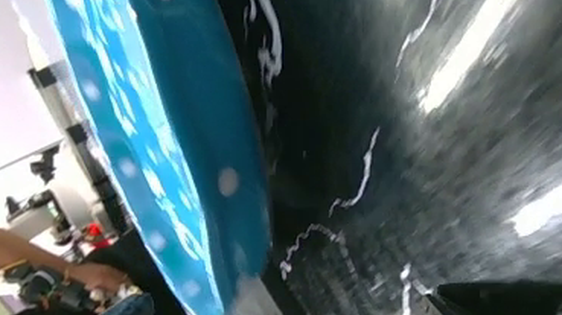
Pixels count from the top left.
Measured from the fingertips, the blue plate @ [160, 6] is 7.9 centimetres away.
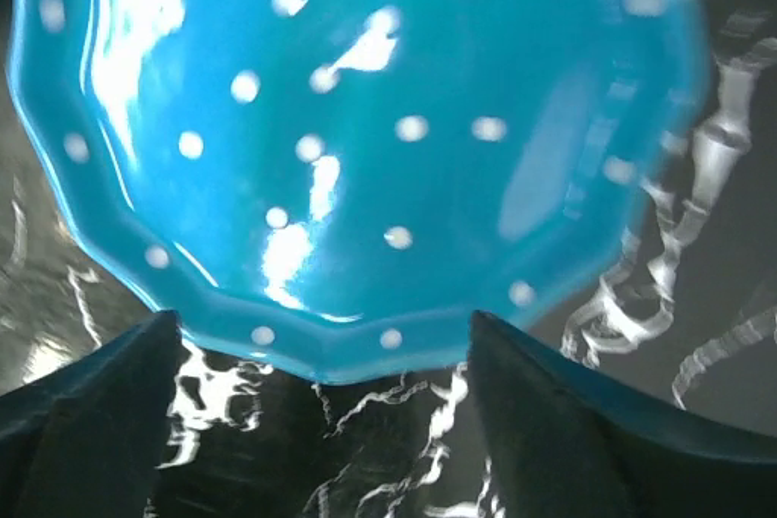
Measured from the fingertips, the blue plate @ [340, 111] is 7.3 centimetres away.
